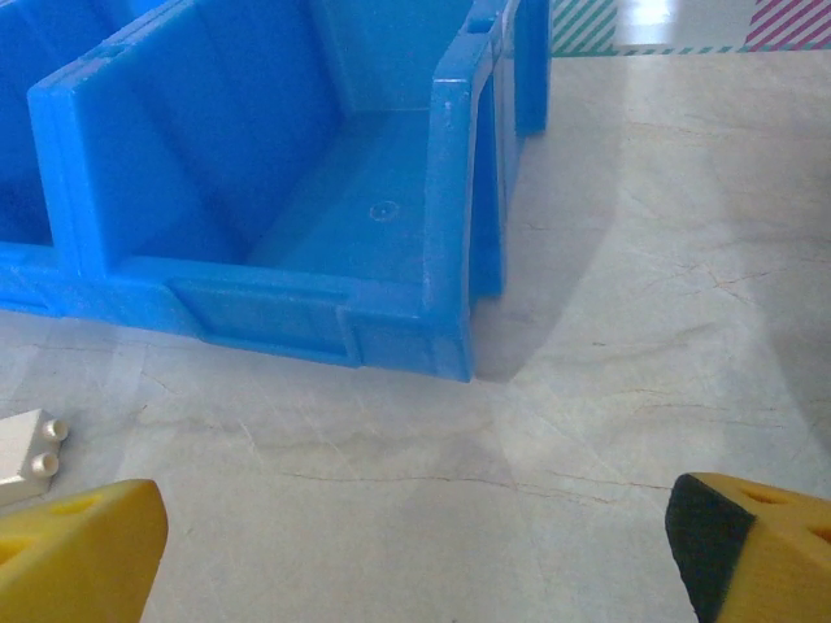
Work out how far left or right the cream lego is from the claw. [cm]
I'd say 15.1 centimeters to the left.
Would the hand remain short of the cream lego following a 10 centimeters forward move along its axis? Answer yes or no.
No
